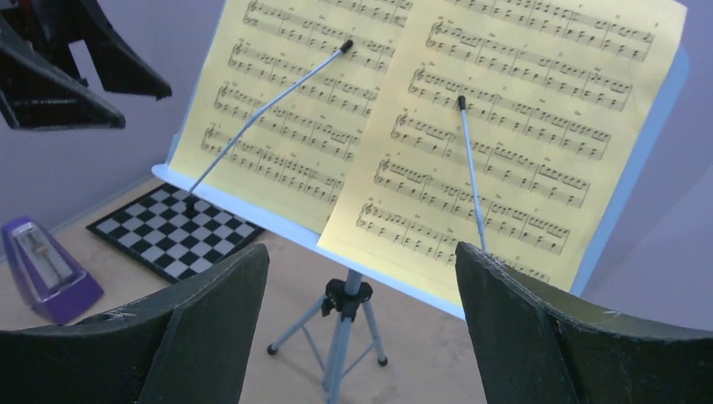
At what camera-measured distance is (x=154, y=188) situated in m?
0.964

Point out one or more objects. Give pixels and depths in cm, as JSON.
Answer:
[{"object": "sheets", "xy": [504, 126], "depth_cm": 30.0}, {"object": "metronome", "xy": [43, 269], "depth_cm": 62.8}]

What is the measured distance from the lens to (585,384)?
0.063 meters

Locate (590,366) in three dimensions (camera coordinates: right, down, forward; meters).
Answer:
(0.038, 0.027, 0.061)

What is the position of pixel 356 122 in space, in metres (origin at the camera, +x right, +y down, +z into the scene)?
(-0.006, -0.075, 0.323)

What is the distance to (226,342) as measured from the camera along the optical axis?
105 millimetres

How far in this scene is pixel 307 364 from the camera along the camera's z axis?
710 mm

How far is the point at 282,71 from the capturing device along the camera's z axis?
33.3 centimetres

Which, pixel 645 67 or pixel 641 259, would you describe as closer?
pixel 645 67

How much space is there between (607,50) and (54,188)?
3.532 feet

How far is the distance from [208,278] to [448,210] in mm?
240

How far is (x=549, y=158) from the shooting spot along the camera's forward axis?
29.5cm

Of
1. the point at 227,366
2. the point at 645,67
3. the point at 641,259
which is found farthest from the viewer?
the point at 641,259

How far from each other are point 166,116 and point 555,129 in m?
1.076

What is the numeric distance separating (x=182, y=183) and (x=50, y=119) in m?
0.115

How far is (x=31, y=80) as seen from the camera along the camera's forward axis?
0.939 ft

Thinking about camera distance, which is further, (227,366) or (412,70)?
(412,70)

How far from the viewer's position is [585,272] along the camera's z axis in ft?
0.957
